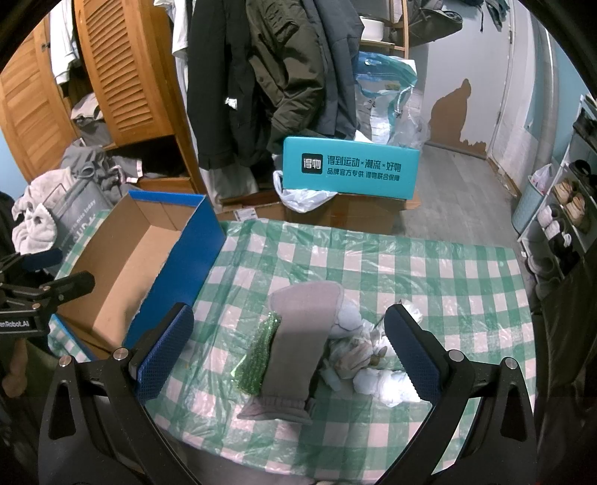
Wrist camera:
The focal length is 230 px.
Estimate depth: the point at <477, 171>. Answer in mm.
1134 millimetres
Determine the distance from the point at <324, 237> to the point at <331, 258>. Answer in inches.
1.6 inches
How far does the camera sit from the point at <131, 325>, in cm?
21.1 centimetres
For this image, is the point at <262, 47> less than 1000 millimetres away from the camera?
Yep
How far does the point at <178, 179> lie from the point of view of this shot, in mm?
870 millimetres
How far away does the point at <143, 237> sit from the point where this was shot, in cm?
45.7 centimetres
